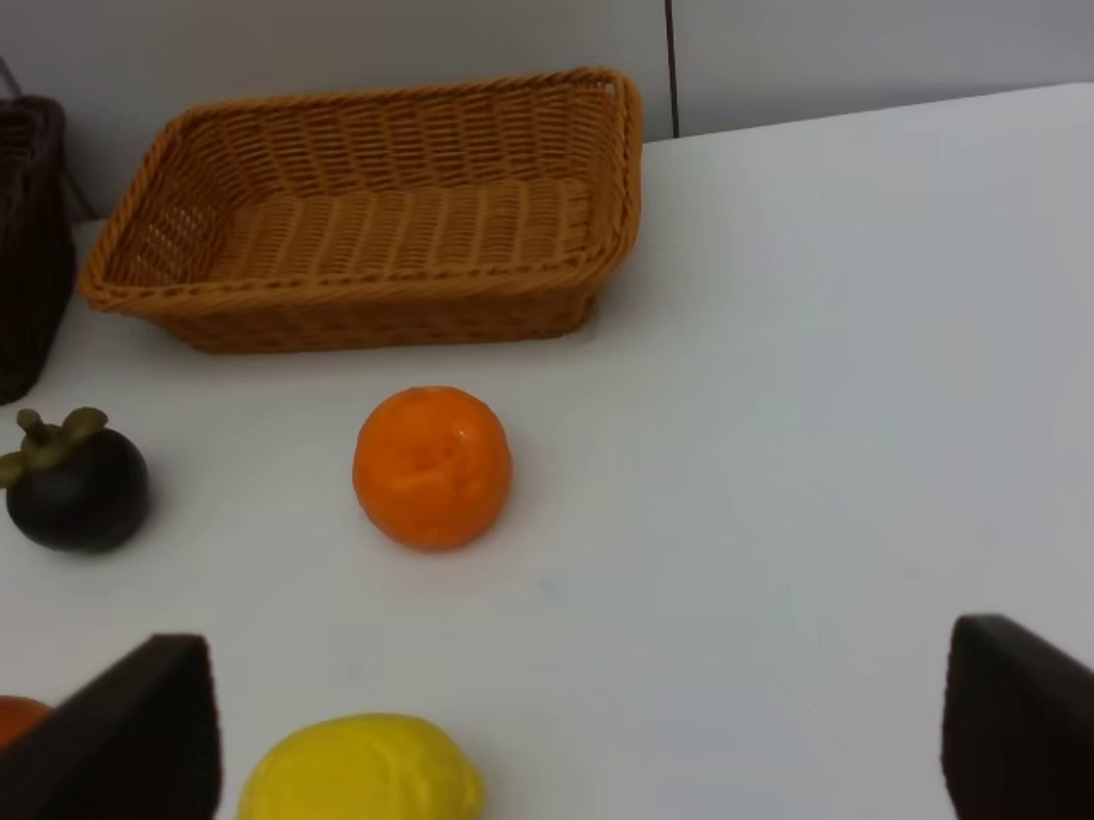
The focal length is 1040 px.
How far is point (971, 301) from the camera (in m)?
0.541
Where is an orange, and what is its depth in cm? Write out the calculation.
Position in the image: (431, 462)
Edges: (431, 386), (431, 550)
Apparent span = 550 − 386 = 164 px
True span ≈ 7.4 cm
Distance = focal length × true span ÷ apparent span = 1040 × 7.4 ÷ 164 = 46.9 cm
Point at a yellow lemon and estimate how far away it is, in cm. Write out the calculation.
Position in the image: (378, 767)
Edges: (258, 767), (472, 767)
Apparent span = 472 − 258 = 214 px
True span ≈ 7.2 cm
Distance = focal length × true span ÷ apparent span = 1040 × 7.2 ÷ 214 = 35.0 cm
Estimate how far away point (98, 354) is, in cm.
59.5
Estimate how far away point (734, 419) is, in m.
0.506
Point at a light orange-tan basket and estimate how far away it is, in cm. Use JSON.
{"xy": [465, 212], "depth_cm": 64.5}
